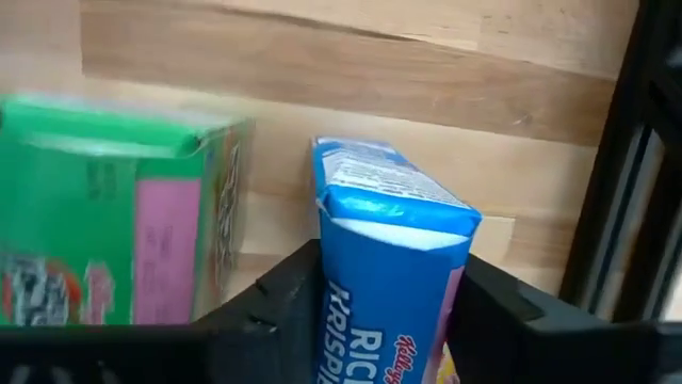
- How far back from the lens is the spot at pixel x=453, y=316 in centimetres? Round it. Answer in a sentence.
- The photo places the spot at pixel x=453, y=316 at a depth of 9 centimeters.
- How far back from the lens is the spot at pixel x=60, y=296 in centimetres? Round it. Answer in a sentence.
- The photo places the spot at pixel x=60, y=296 at a depth of 7 centimeters.
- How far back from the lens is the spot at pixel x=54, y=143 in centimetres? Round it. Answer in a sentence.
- The photo places the spot at pixel x=54, y=143 at a depth of 6 centimeters.
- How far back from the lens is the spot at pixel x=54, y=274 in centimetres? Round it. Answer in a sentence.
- The photo places the spot at pixel x=54, y=274 at a depth of 7 centimeters.
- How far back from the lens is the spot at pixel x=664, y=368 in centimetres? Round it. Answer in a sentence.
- The photo places the spot at pixel x=664, y=368 at a depth of 4 centimeters.
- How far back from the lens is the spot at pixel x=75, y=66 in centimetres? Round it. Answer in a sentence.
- The photo places the spot at pixel x=75, y=66 at a depth of 16 centimeters.
